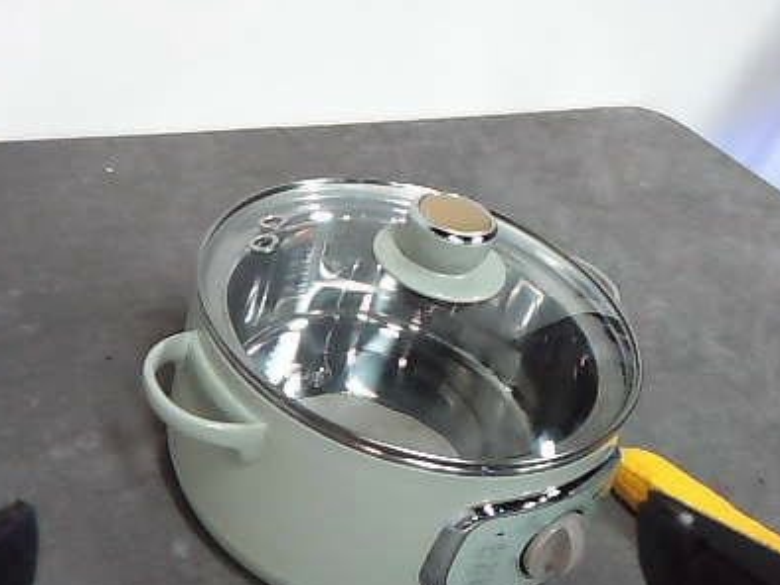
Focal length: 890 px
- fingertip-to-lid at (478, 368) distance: 17 inches
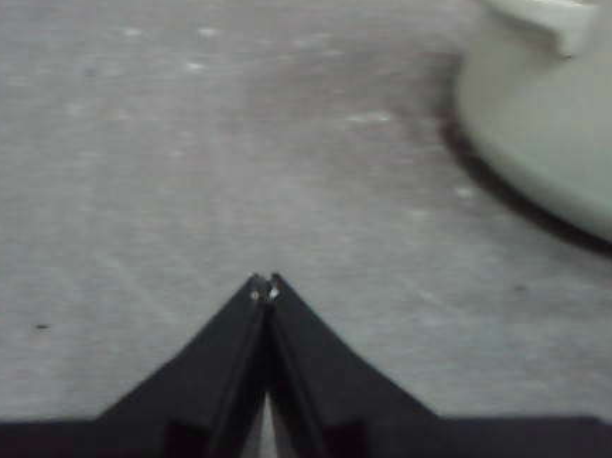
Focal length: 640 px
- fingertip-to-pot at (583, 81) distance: 9 inches
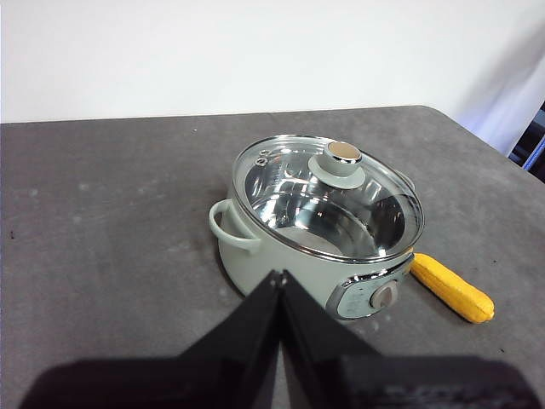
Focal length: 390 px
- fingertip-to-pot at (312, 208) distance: 18 inches
